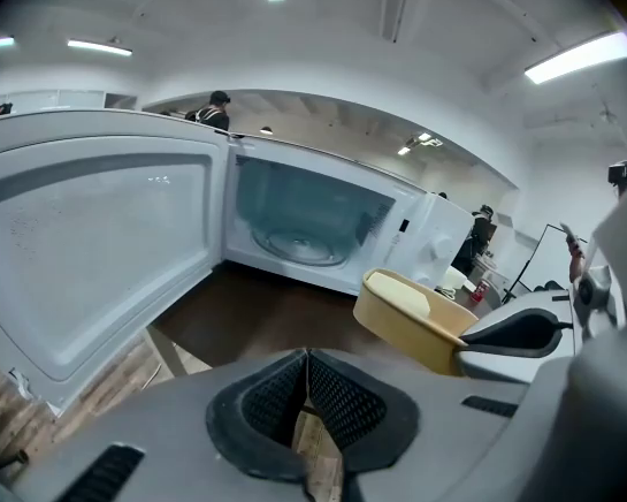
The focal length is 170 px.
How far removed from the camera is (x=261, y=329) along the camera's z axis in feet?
0.797

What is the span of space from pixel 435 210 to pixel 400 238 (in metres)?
0.078

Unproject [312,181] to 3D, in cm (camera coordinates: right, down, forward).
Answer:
(-0.2, -20.7, 50.0)

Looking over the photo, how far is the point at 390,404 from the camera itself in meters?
0.043

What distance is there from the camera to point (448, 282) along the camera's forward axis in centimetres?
54.0

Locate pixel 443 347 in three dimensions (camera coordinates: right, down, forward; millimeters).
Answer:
(119, 85, 124)

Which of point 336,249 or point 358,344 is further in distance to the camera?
point 336,249

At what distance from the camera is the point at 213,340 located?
7.95 inches

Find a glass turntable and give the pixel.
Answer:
(303, 245)

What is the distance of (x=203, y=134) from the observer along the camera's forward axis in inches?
7.04

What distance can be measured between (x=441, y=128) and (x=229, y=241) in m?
3.047

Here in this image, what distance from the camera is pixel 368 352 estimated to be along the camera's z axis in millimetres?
251

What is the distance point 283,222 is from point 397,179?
1.161 feet

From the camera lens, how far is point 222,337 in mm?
210

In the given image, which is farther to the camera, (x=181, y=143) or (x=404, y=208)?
(x=404, y=208)

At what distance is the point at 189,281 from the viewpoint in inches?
9.57

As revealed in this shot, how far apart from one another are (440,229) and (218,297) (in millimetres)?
394

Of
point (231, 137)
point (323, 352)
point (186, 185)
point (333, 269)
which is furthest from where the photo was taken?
point (333, 269)
